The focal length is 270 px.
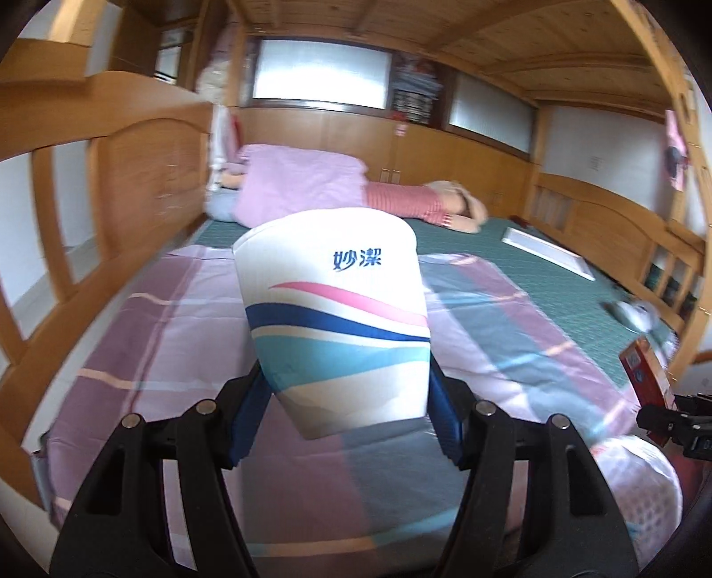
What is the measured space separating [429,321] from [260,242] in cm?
45.8

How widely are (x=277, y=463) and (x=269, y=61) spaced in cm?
162.8

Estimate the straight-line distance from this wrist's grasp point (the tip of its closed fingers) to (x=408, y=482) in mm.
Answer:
208

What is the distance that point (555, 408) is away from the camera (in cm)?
30.5

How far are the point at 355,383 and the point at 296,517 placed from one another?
214 millimetres

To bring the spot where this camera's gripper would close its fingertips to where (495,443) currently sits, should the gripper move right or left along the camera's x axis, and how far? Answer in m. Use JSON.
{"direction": "right", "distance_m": 0.039}

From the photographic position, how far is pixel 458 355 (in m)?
0.42

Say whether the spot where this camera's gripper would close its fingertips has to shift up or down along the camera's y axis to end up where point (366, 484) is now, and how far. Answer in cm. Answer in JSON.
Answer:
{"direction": "down", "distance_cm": 16.6}

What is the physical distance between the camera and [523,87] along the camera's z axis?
111.1 cm

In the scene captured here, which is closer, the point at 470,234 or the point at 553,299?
the point at 553,299

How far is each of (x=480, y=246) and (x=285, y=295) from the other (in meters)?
1.06

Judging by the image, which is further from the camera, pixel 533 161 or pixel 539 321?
pixel 533 161

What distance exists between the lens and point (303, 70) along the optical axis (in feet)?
3.63

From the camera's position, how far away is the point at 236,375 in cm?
32.8

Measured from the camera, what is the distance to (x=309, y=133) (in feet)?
4.05

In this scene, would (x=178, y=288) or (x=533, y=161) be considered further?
(x=533, y=161)

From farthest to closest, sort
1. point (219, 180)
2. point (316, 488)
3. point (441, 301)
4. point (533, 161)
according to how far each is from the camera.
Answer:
point (533, 161) → point (219, 180) → point (441, 301) → point (316, 488)

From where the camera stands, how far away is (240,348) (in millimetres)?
376

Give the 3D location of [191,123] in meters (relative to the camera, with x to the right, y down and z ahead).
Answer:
(-0.473, -0.500, 0.636)

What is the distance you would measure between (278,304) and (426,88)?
1.85 m

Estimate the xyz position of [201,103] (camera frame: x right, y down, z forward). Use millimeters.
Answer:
(-475, -604, 666)

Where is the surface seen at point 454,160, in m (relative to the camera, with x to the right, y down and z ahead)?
(0.646, -0.742, 1.411)

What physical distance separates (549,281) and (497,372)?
0.63 m

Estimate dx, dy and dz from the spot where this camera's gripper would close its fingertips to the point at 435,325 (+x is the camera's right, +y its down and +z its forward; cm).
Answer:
(16.9, 3.8, 35.7)

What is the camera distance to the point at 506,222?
1.53 metres

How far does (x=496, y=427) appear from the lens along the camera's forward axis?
0.198ft

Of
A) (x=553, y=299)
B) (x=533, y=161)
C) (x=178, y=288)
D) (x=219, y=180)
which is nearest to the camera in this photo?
(x=178, y=288)
